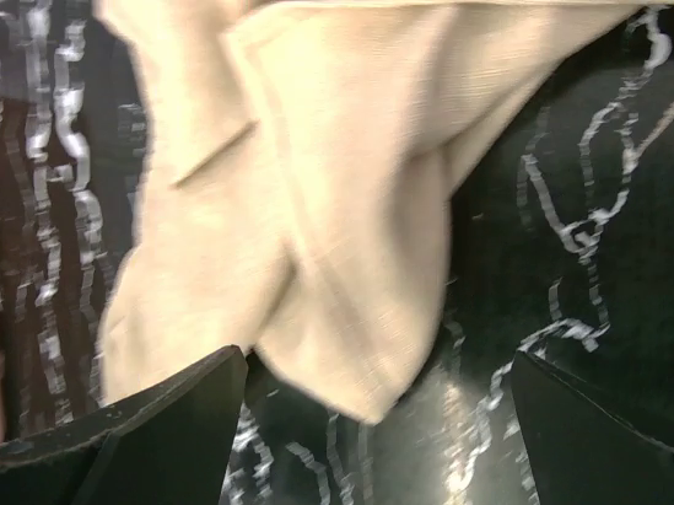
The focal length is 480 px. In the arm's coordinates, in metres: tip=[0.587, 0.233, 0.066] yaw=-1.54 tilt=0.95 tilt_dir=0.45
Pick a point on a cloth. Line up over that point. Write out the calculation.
Cloth: at (319, 128)
Going straight down, the gripper lands at: (410, 352)
Gap right in the image ~ -0.030 m
Gap up in the image ~ 0.081 m
Image right, in the arm's axes = (cos(yaw), sin(yaw)) = (cos(-1.54), sin(-1.54)) = (0.031, -1.000)
Image up, in the arm's axes = (-sin(yaw), cos(yaw)) = (1.000, 0.031)
Move = gap right * image right + gap up * image up = -0.030 * (0.031, -1.000) + 0.081 * (1.000, 0.031) = (0.080, 0.033) m
New position = tip + move = (0.587, 0.233) + (0.080, 0.033) = (0.667, 0.266) m
Length of the move = sqrt(0.080**2 + 0.033**2) = 0.087 m
Lined up before moving (within 0.02 m)? 0.087 >= 0.02, so no
